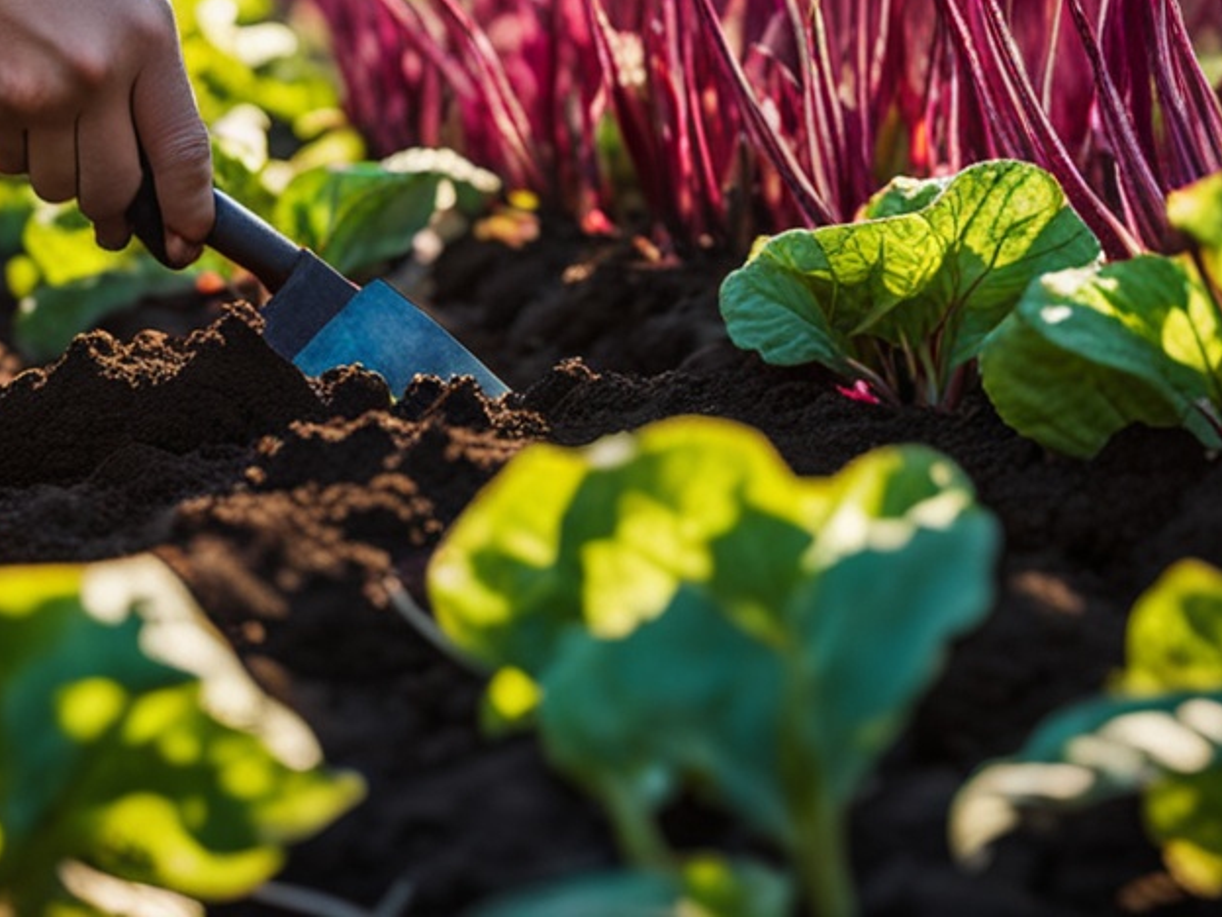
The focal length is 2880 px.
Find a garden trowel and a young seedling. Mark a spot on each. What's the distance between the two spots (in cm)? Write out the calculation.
Garden trowel: pixel (326, 304), depth ≈ 122.3 cm
Young seedling: pixel (717, 631), depth ≈ 77.7 cm
Gap in the image plane ≈ 14.4 cm
Depth gap = 122.3 - 77.7 = 44.6 cm
Total distance = √(gap in the image plane² + depth gap²) = √(14.4² + 44.6²) = 46.9 cm
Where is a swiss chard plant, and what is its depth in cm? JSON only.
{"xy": [905, 281], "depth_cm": 106.5}
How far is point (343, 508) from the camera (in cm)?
97.7
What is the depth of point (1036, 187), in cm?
103.4
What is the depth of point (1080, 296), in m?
0.948
